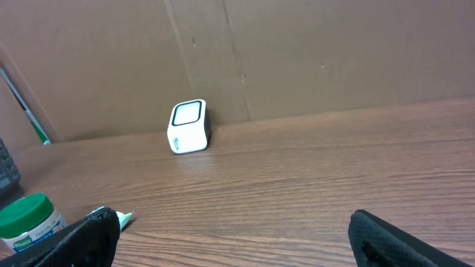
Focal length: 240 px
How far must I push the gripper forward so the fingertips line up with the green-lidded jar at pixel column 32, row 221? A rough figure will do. About 17cm.
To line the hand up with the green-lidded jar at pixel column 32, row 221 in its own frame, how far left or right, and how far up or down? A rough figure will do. Left: 28cm, down: 18cm.
